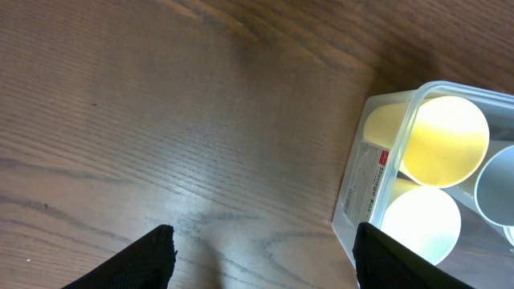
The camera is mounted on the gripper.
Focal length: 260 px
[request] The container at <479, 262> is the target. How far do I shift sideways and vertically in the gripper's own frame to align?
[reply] 0.29 meters to the right; 0.22 meters down.
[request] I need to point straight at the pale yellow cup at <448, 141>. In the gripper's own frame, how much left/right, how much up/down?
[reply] 0.17 meters to the right; 0.03 meters down.
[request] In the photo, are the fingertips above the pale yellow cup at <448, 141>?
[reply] No.
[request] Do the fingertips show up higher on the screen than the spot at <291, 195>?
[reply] No.
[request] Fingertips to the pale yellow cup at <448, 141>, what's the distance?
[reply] Approximately 0.22 meters.
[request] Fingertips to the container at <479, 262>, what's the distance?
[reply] Approximately 0.40 meters.
